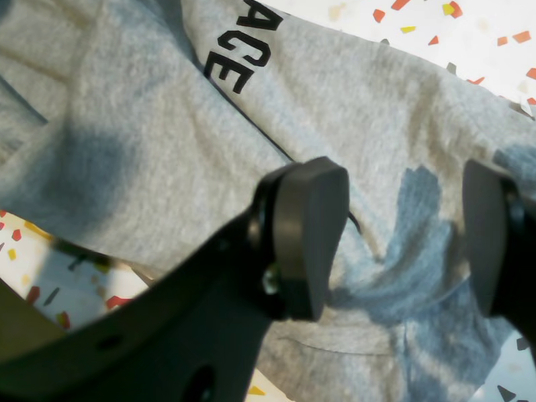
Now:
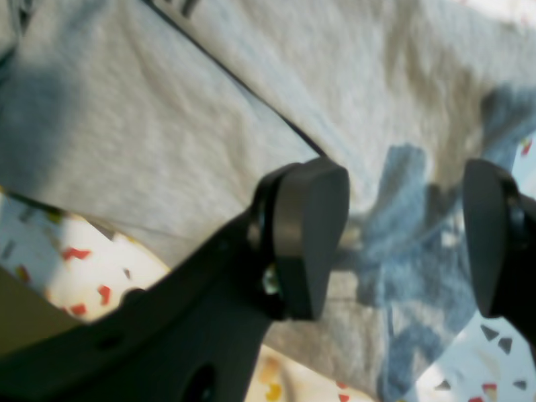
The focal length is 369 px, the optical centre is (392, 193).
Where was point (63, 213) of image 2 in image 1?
[111, 263]
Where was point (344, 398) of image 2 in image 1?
out of view
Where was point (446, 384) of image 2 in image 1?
out of view
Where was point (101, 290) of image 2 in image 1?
hidden
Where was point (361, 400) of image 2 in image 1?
out of view
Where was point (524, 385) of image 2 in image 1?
out of view
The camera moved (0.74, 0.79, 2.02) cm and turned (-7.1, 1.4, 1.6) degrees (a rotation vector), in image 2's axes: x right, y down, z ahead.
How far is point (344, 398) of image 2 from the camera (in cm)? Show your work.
Match in image 1: out of view, so can't triangulate
Depth ≈ 19.9 cm
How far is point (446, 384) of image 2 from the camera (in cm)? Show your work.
Match in image 1: out of view, so can't triangulate
Depth ≈ 19.4 cm
